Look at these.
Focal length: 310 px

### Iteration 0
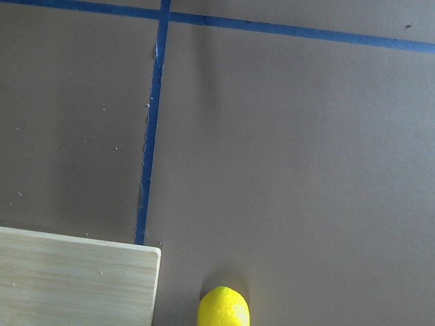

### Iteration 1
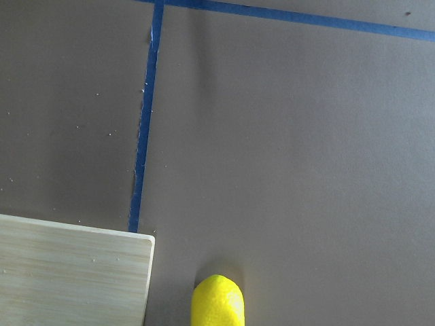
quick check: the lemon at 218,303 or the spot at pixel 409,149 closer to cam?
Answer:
the lemon at 218,303
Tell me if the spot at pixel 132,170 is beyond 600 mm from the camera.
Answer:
no
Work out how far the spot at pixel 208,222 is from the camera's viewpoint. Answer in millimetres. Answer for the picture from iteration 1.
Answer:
330 mm
